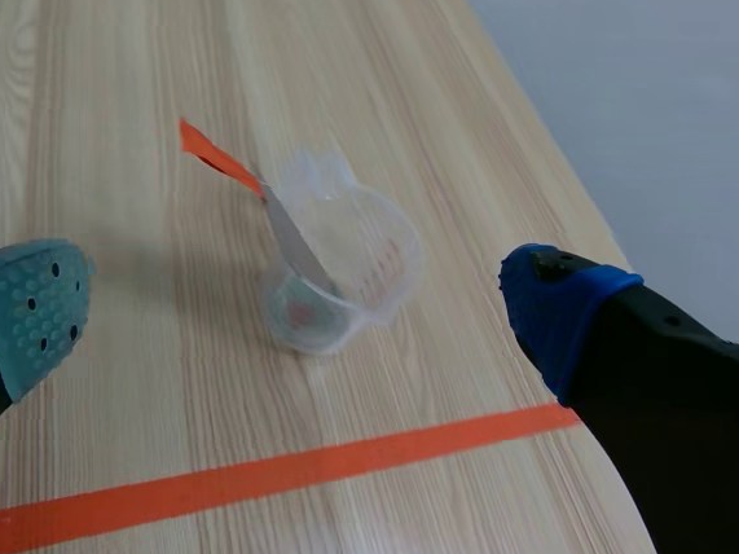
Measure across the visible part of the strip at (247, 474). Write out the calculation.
Actual size ≈ 1.9 cm
Edges: (245, 462), (252, 497)
Size in the image = √((252 - 245)² + (497 - 462)²) = 36 px
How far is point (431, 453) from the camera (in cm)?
33.8
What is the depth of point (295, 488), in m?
0.292
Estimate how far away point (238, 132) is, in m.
0.442
